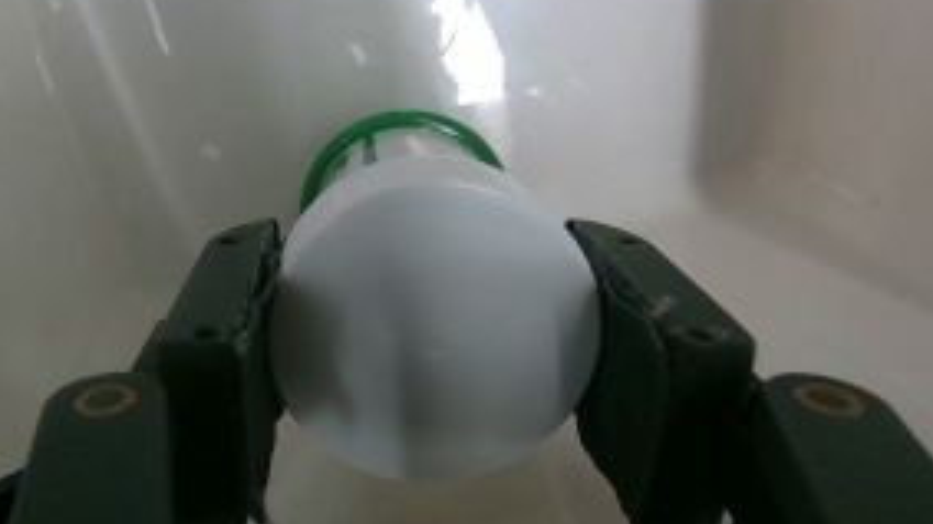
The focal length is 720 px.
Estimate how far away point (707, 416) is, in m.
0.07
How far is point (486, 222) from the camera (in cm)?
8.3
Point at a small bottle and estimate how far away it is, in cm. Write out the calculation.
Pixel: (426, 324)
Opposite edges: (278, 294), (598, 294)
Size in pixels = 598 − 278 = 320 px
Physical size ≈ 3.8 cm
Depth = focal length × physical size ÷ size in pixels = 720 × 3.8 ÷ 320 = 8.6 cm
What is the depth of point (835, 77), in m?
0.15
